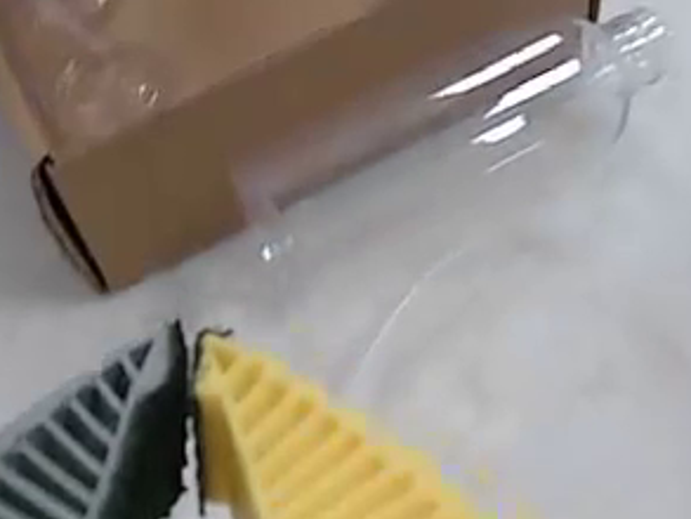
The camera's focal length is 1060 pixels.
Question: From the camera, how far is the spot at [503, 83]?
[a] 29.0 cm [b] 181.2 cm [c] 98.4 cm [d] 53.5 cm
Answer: a

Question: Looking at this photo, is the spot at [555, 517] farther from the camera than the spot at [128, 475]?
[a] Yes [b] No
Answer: a

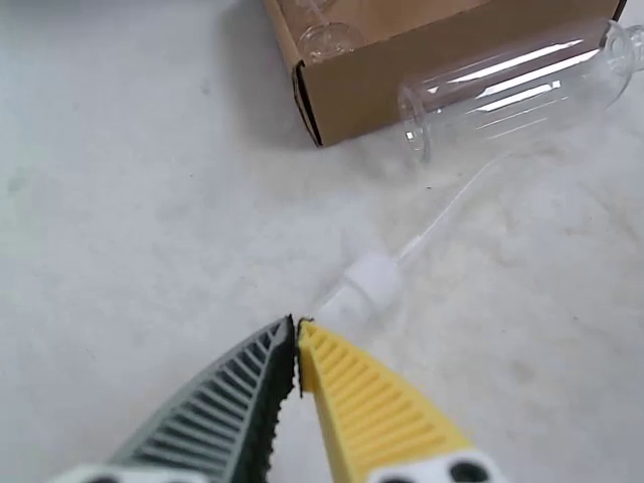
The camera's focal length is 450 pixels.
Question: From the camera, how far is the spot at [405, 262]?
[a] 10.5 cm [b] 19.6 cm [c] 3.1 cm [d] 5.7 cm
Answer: b

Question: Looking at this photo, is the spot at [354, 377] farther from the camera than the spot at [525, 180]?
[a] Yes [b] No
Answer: b

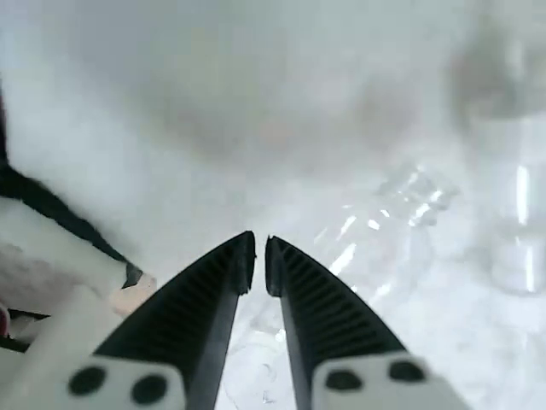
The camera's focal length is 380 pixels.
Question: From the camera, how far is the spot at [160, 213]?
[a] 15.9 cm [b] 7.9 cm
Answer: a

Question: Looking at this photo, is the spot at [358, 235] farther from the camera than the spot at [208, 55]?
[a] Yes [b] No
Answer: a

